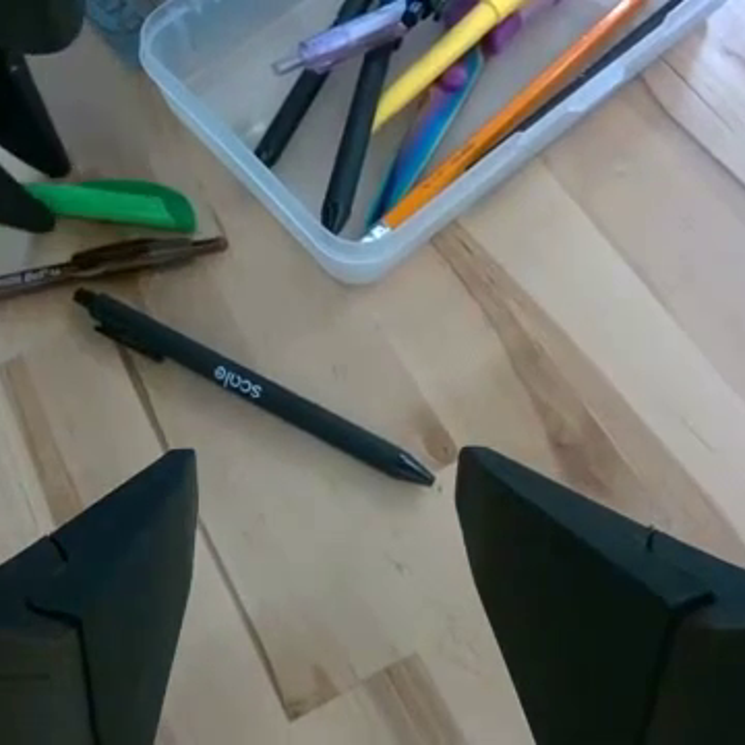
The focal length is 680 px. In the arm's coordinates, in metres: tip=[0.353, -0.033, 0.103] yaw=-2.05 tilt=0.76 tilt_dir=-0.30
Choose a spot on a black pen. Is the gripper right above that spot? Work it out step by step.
Black pen: pixel (131, 330)
Where the gripper would land: (371, 565)
Error right in the picture: about -0.082 m
Error up in the picture: about 0.081 m
Picture right, in the arm's axes = (cos(yaw), sin(yaw)) = (cos(-2.05), sin(-2.05)) = (-0.461, -0.887)
Picture up, in the arm's axes = (-sin(yaw), cos(yaw)) = (0.887, -0.461)
Move = error right * picture right + error up * picture up = -0.082 * (-0.461, -0.887) + 0.081 * (0.887, -0.461) = (0.110, 0.035) m
New position = tip + move = (0.353, -0.033) + (0.110, 0.035) = (0.463, 0.002) m
Distance to move = sqrt(0.110^2 + 0.035^2) = 0.115 m
Lined up (within 0.02 m)? 0.115 >= 0.02, so no
